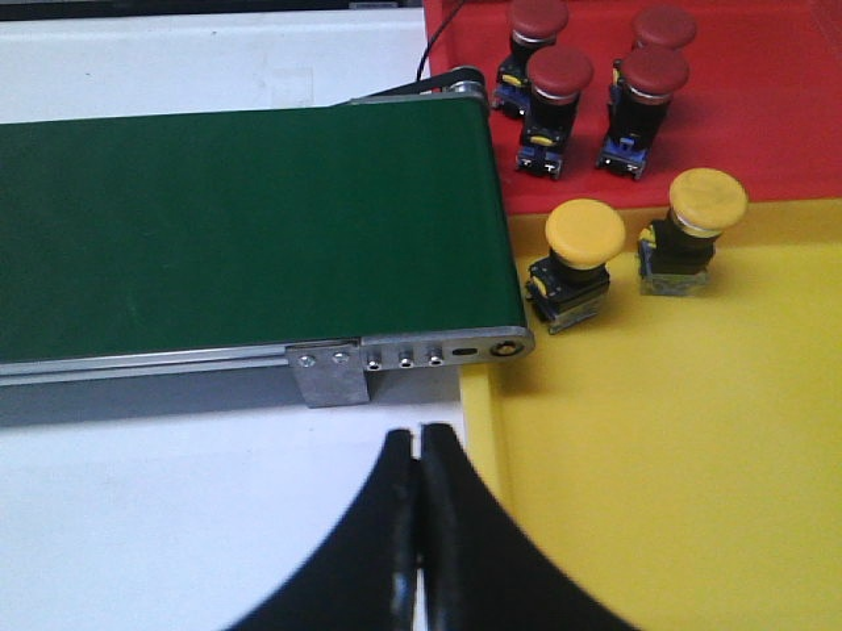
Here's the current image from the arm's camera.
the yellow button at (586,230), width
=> 3.7 cm
